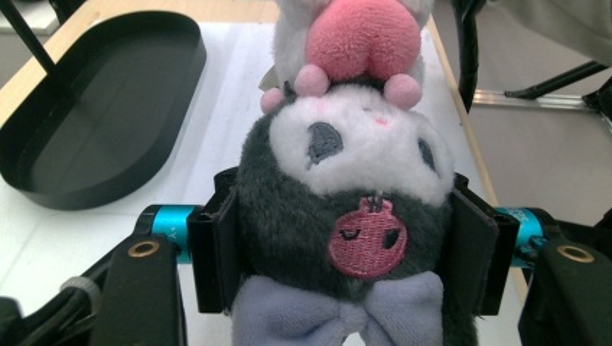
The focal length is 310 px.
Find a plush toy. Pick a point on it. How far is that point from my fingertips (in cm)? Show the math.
Where the fingertips would meet: at (332, 193), depth ≈ 11.4 cm
Plush toy: at (345, 183), depth ≈ 5.9 cm
Ahead = object depth - fingertip depth = 5.9 - 11.4 = -5.5 cm
Right of the fingertips ≈ -0.2 cm
Down from the fingertips ≈ -0.5 cm
Distance = sqrt(ahead^2 + right^2 + down^2) = sqrt((-5.5)^2 + (-0.2)^2 + (-0.5)^2) = 5.5 cm
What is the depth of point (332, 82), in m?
0.076
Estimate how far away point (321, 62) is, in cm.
7.4
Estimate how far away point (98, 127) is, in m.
0.337
